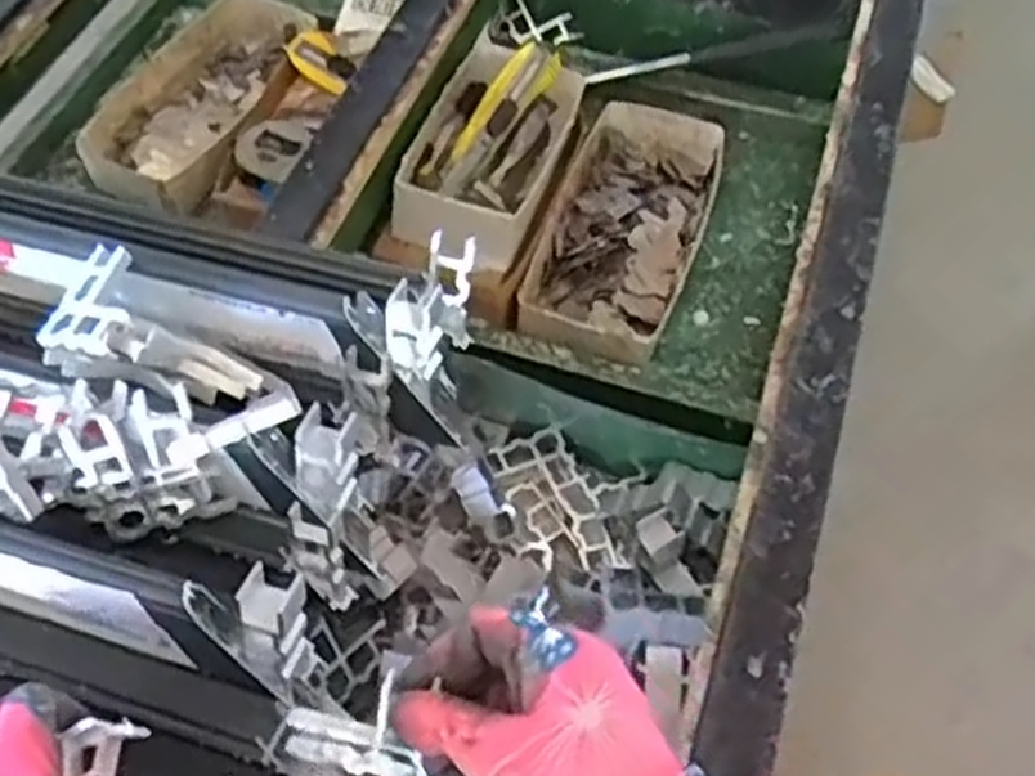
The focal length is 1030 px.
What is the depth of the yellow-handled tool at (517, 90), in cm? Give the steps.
Edge pixels: (555, 49), (448, 168)
True span across the line of sight ≈ 12.1 cm
Apparent span = √((555 - 448)² + (168 - 49)²) = 160 px
Distance from the camera = focal length · true span / apparent span = 1030 · 12.1 / 160 = 77.9 cm
